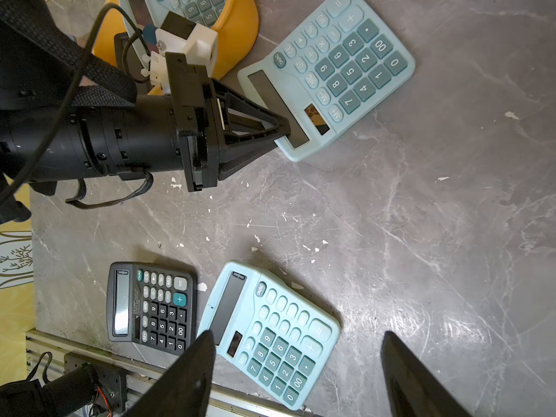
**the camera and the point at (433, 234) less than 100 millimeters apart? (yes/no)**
No.

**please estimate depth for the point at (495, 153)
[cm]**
~19.6 centimeters.

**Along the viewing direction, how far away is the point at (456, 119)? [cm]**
~20.9 centimeters.

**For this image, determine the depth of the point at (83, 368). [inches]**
~18.3 inches.

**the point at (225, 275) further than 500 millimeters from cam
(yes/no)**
No.

